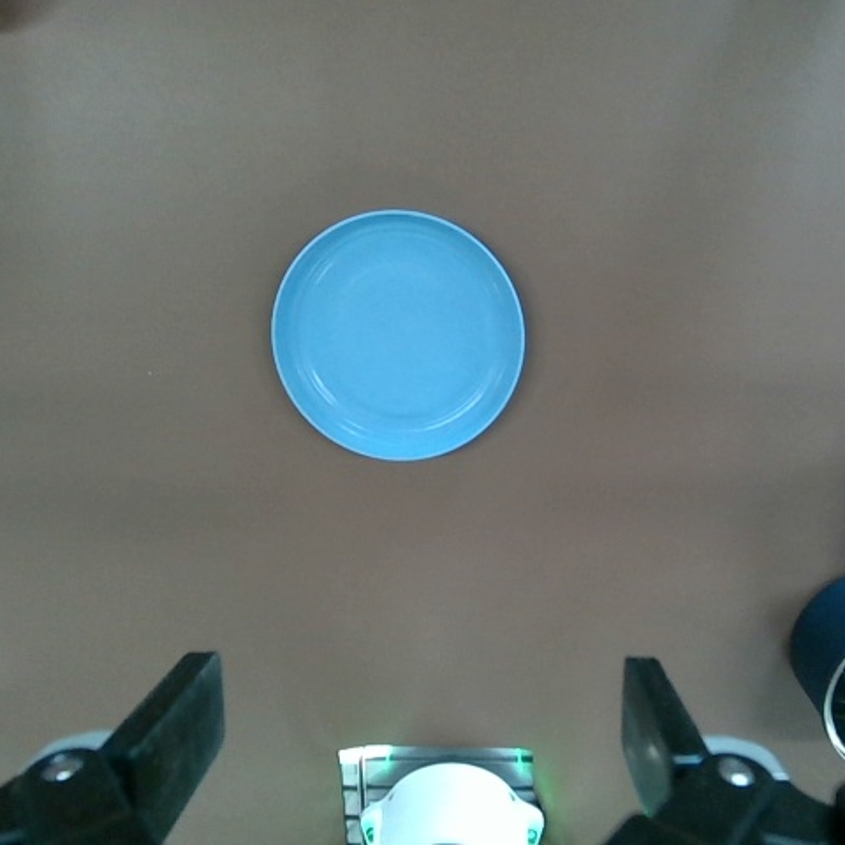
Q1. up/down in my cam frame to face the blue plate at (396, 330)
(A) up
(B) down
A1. A

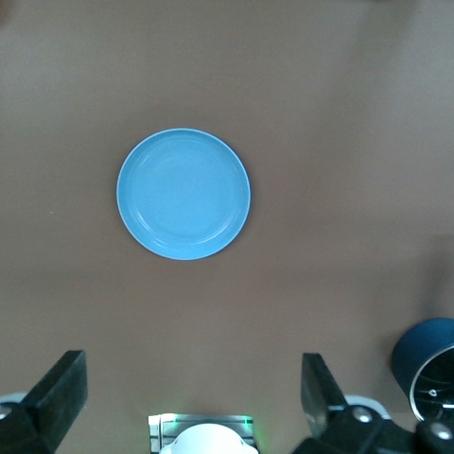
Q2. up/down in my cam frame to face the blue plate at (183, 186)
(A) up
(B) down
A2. A

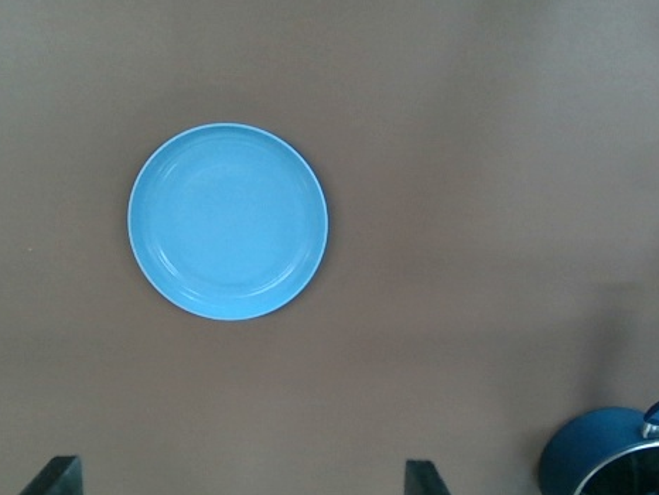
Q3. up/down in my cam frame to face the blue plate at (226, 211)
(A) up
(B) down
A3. A

